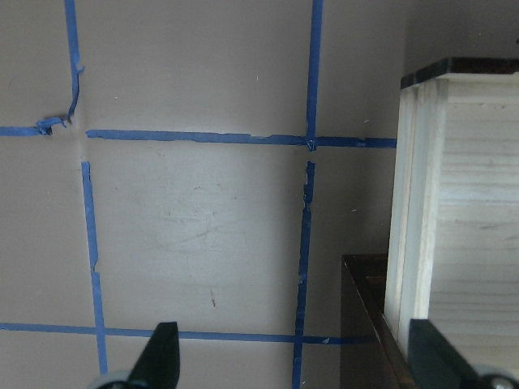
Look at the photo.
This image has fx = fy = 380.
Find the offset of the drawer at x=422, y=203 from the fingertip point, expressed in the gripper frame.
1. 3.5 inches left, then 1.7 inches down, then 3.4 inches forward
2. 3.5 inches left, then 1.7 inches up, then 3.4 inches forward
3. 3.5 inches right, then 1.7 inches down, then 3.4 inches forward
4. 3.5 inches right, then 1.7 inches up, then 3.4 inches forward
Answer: 4
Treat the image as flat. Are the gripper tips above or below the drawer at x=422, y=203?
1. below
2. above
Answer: 1
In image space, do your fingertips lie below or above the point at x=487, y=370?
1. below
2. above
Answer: 2
